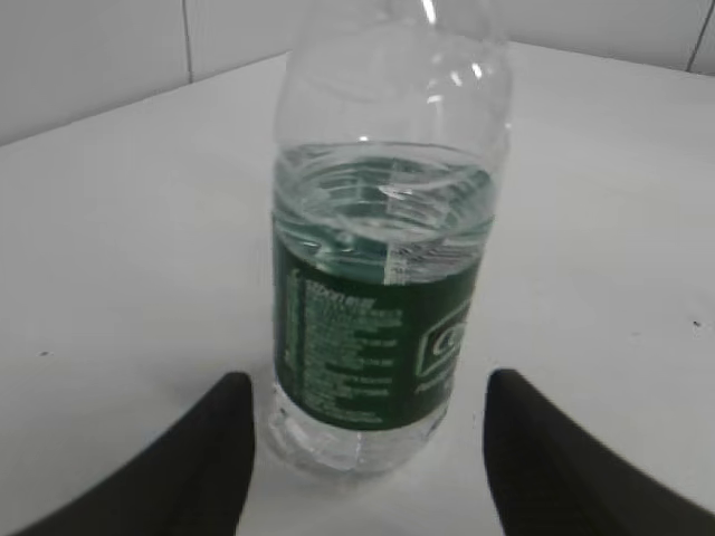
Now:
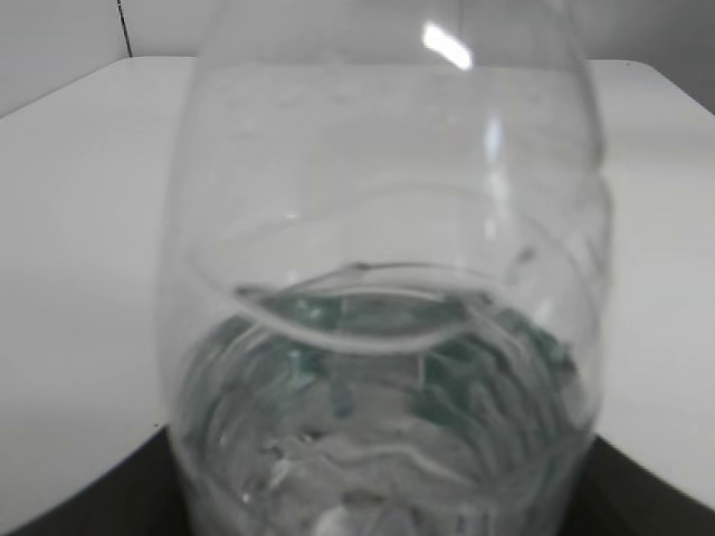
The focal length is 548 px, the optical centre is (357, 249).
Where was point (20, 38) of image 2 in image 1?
out of view
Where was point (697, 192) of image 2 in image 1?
out of view
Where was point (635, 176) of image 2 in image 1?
out of view
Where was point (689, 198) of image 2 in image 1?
out of view
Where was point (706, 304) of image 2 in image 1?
out of view
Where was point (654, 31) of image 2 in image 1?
out of view
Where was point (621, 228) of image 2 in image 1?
out of view
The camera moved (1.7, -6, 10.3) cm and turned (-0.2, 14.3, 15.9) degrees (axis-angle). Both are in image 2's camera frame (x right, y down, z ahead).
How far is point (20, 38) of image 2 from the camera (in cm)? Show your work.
In image 1: out of view, so can't triangulate
Depth by eye ≈ 43.4 cm
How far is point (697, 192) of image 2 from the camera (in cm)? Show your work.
In image 1: out of view, so can't triangulate
Depth by eye ≈ 33.4 cm
